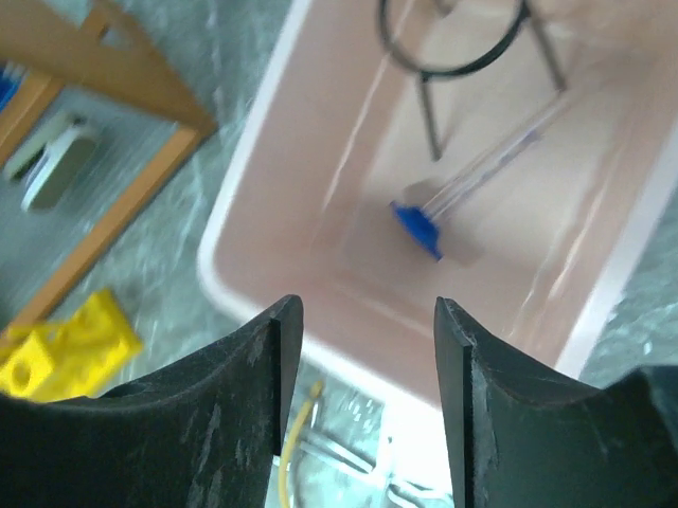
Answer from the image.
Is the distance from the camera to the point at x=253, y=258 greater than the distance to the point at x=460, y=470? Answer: Yes
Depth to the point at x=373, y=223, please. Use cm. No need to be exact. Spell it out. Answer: Thirty-nine centimetres
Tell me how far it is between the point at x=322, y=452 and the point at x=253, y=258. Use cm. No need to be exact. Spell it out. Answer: Twenty-one centimetres
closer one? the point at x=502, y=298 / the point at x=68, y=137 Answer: The point at x=502, y=298
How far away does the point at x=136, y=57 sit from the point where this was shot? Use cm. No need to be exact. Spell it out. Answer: Forty-two centimetres
